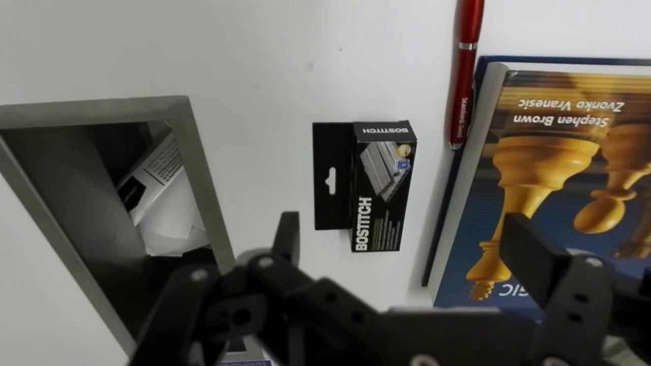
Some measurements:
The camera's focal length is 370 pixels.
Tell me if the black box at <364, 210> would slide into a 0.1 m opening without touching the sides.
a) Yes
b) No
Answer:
a) Yes
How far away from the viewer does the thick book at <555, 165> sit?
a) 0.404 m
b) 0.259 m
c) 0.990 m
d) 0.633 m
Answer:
b) 0.259 m
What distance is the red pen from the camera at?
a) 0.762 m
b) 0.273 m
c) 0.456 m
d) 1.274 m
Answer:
b) 0.273 m
